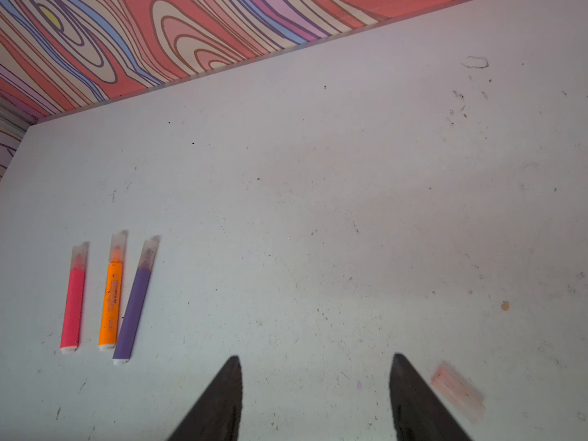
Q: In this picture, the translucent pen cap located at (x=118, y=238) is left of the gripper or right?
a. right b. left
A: b
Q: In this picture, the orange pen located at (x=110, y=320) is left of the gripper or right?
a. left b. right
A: a
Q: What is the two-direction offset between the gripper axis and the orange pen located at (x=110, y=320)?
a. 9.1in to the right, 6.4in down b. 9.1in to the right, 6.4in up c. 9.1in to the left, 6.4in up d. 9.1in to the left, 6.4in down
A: d
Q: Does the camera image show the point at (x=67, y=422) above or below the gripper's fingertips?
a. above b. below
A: b
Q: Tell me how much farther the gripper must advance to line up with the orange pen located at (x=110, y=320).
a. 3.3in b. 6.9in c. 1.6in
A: b
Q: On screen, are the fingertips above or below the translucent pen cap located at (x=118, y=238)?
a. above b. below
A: b
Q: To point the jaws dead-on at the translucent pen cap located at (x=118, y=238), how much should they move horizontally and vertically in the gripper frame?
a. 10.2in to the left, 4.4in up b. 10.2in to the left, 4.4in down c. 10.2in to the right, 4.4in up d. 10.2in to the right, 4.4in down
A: b
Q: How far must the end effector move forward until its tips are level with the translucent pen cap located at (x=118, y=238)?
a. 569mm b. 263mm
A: b
